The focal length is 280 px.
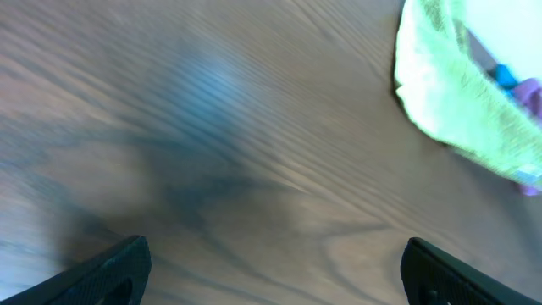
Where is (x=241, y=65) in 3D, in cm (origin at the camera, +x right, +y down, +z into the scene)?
(-2.6, -7.2, 22.6)

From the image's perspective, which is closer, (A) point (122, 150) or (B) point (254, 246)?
(A) point (122, 150)

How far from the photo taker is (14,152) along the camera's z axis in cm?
13.4

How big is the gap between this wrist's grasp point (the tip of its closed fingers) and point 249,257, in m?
0.101

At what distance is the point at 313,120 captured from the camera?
25.7 centimetres

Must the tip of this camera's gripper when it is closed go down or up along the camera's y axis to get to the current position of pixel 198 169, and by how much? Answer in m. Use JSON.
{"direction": "up", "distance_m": 0.023}

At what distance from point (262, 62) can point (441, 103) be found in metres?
0.274

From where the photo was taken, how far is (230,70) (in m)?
0.218

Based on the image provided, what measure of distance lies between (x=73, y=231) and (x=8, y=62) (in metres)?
0.094

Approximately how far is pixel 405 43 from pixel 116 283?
43.1 cm

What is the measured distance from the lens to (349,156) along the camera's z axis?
0.893ft

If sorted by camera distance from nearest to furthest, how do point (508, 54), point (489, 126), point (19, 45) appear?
point (19, 45) → point (489, 126) → point (508, 54)

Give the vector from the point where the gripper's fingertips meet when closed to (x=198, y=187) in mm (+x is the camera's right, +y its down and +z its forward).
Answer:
(-48, -11, 85)

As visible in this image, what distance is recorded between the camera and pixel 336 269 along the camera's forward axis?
22.7 cm

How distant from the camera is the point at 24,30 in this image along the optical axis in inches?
5.84

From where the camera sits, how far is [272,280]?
0.633 ft

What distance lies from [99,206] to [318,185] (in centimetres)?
16.3

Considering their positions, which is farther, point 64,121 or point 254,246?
point 254,246

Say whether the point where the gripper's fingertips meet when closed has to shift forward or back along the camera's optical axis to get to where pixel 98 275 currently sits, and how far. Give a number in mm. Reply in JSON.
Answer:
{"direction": "back", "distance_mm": 26}

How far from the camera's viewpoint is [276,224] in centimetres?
20.7

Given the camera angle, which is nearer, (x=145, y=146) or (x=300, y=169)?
(x=145, y=146)

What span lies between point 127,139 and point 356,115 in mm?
224

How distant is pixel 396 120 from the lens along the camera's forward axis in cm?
34.0

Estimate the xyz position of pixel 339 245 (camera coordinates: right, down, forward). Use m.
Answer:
(0.057, 0.079, 0.236)

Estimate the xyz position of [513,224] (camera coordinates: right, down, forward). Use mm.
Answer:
(411, 122, 465)

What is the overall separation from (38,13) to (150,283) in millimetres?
165

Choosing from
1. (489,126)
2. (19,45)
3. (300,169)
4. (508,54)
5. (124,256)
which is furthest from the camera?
(508,54)
